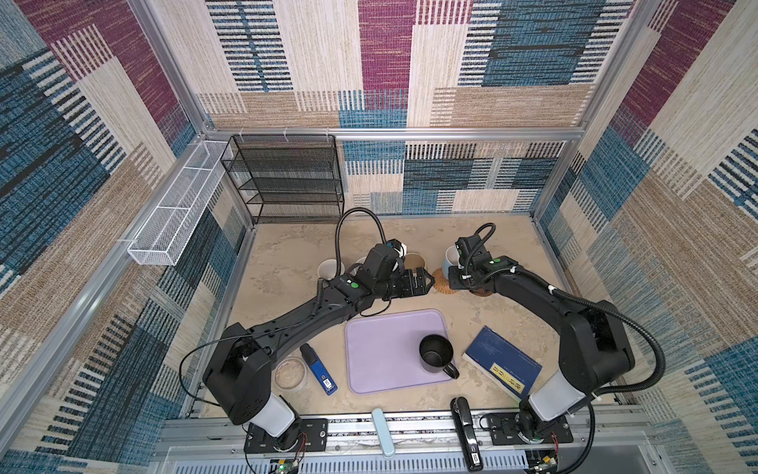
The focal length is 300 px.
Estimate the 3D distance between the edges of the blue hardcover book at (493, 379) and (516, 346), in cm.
12.6
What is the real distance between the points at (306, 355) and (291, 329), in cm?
41.7
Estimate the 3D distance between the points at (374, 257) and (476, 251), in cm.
26.4
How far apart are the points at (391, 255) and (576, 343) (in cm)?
35.1
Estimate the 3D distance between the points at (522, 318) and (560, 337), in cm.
48.9
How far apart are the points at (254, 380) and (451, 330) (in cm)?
64.5
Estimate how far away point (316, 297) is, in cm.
55.6
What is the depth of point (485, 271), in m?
0.666
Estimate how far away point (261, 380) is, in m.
0.433
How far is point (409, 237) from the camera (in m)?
1.168
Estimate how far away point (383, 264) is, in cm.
62.7
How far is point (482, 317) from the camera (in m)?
0.951
